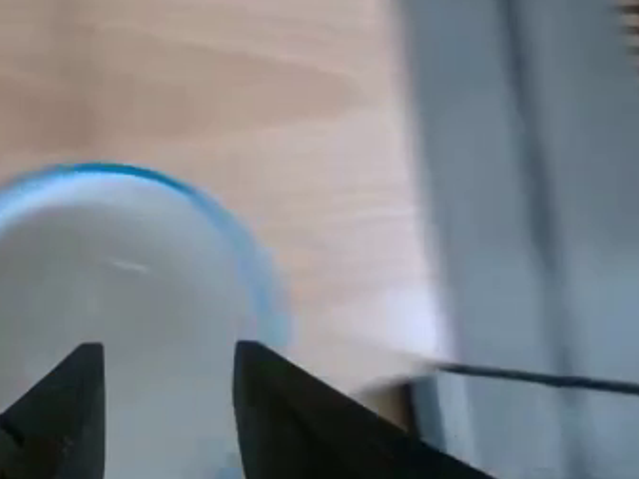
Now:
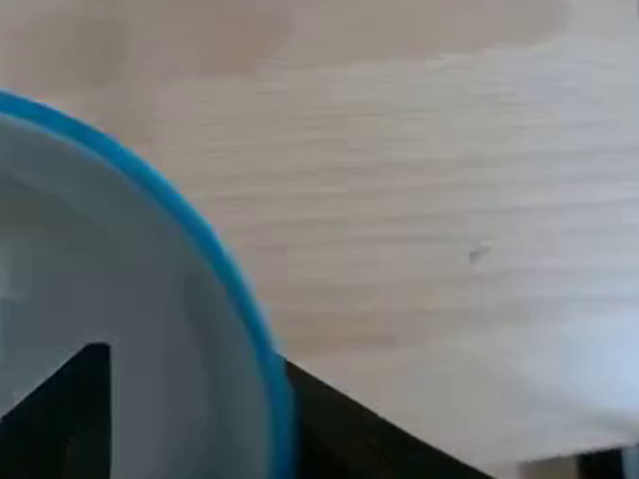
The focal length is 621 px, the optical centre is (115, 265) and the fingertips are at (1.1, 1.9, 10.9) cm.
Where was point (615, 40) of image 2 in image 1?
[383, 112]
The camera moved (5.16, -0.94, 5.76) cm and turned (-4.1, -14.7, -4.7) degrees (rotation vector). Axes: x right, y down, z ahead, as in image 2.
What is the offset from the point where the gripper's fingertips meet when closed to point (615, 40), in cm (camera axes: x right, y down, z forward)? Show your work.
In image 1: (383, 112)
Lens distortion: small, but the shift is too small to rely on once the turn is undone
Estimated depth ≈ 18.6 cm
Right of the camera = (x - centre x) × depth / focal length = (615 - 115) × 18.6 / 621 = 15.0 cm
Down from the camera = (y - centre y) × depth / focal length = (40 - 265) × 18.6 / 621 = -6.7 cm
From the fingertips = (right, down, depth) - fingertips = (15.0, -6.7, 18.6) - (1.1, 1.9, 10.9) = (13.9, -8.6, 7.7) cm
Is that point where the fingertips would close? no
